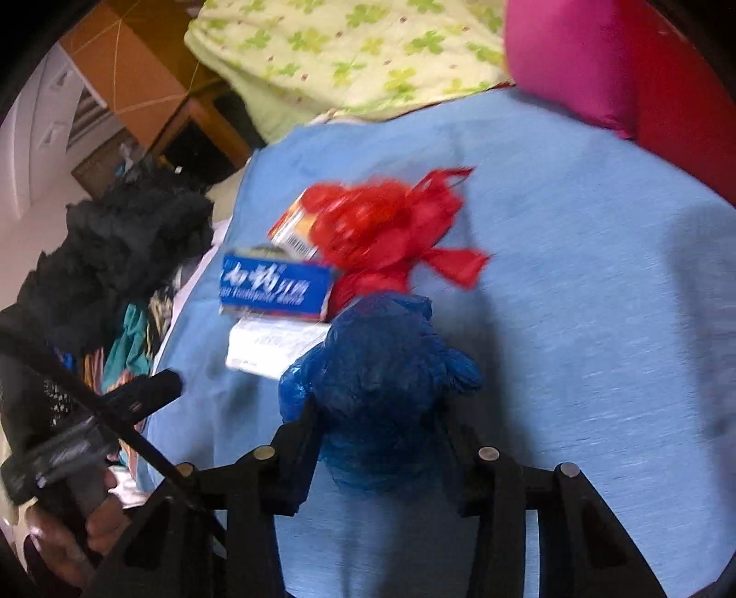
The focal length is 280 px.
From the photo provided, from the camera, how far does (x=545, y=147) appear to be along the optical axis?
214 mm

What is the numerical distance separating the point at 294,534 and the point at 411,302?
0.160 m

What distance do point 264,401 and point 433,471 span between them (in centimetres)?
15.3

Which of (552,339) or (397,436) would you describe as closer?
(397,436)

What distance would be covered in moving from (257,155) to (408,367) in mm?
719

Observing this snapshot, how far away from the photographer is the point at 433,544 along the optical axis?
0.348 ft

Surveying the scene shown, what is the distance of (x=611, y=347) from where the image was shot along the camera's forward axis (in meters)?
0.110

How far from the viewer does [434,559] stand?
0.332ft

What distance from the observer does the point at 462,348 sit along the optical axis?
15.6 centimetres

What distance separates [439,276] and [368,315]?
0.091m

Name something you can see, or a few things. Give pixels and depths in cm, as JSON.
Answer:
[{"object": "crumpled blue plastic bag", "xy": [382, 364], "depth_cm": 10.4}]

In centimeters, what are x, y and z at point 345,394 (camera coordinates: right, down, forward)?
(-1.0, 2.6, 10.2)

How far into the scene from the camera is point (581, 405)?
107 millimetres

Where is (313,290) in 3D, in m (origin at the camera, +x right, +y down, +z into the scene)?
(-0.044, -0.025, 0.209)

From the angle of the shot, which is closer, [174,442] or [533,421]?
[533,421]

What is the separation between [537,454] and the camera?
10.7 cm

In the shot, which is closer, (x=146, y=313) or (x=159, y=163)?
(x=146, y=313)

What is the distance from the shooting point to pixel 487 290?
0.543ft
